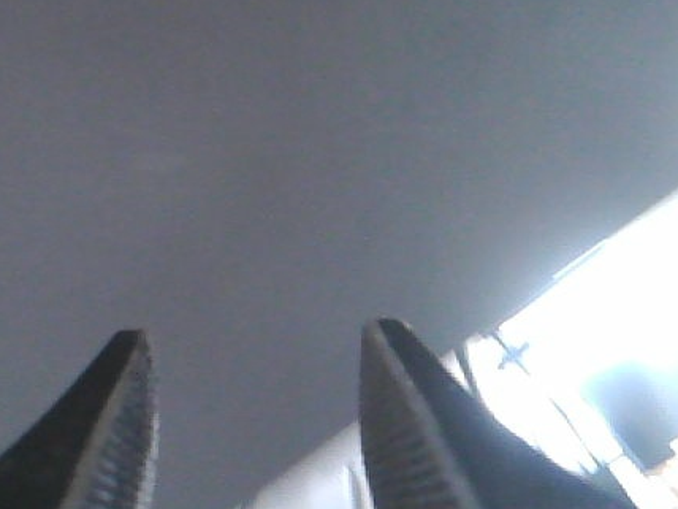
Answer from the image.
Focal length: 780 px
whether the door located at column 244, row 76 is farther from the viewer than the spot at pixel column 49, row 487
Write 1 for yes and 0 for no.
1

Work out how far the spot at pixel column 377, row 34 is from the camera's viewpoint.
28cm

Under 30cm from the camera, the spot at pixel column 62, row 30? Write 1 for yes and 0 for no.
1

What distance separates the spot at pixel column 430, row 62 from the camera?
30cm

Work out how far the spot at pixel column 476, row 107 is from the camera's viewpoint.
33cm

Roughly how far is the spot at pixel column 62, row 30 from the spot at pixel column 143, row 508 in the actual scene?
17cm

